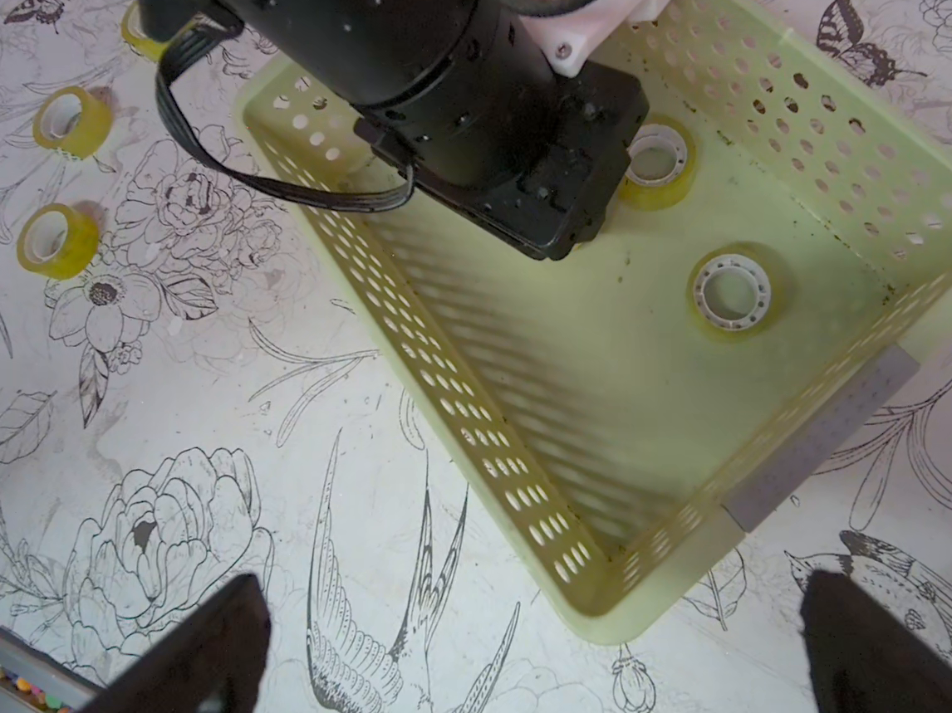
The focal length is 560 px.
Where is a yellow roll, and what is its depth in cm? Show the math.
Position in the image: (56, 246)
Edge pixels: (22, 229), (95, 253)
Apparent span = √((95 - 22)² + (253 - 229)²) = 77 px
Actual span ≈ 5.3 cm
Distance from the camera = focal length · actual span / apparent span = 560 · 5.3 / 77 = 38.5 cm
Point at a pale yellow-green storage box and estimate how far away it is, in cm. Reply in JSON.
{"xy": [631, 432], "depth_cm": 28.2}
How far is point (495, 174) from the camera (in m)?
0.205
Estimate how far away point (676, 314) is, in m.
0.294
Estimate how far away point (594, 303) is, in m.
0.304
